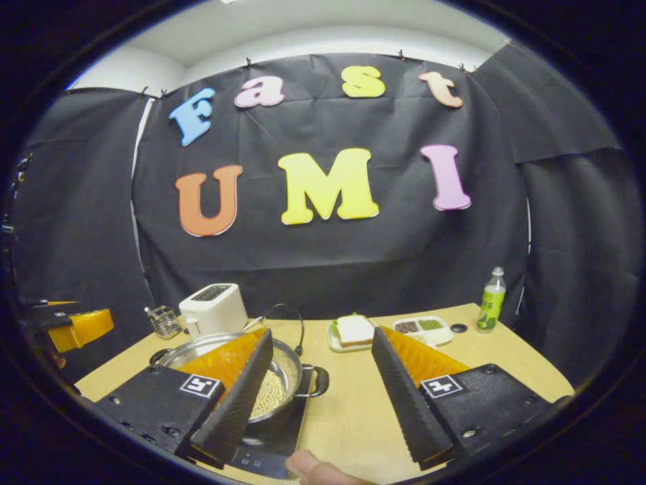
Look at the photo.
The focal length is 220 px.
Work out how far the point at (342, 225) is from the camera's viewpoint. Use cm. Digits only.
78.8
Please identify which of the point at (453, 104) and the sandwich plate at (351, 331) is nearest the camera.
sandwich plate at (351, 331)
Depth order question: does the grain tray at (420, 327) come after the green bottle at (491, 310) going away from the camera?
Yes
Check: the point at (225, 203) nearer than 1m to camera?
Yes
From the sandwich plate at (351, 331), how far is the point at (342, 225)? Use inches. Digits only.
16.8
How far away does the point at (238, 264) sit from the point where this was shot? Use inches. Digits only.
31.8
